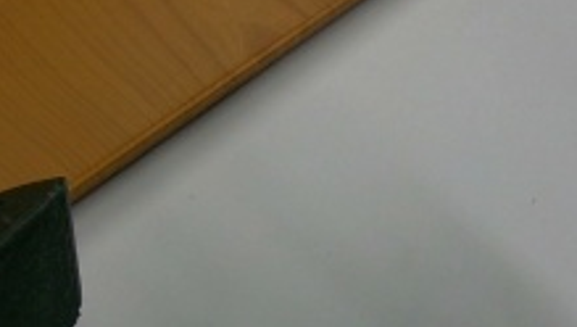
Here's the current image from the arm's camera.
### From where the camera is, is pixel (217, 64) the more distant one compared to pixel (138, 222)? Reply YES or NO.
YES

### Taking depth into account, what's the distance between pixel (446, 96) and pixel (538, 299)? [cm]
7.8 centimeters

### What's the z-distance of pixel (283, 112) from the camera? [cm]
20.2 centimeters

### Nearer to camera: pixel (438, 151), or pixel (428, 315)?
pixel (428, 315)

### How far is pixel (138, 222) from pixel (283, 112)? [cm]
6.2 centimeters

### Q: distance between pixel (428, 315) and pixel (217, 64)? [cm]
11.1 centimeters

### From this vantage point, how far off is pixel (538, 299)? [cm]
17.7 centimeters

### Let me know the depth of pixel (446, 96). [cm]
21.2 centimeters

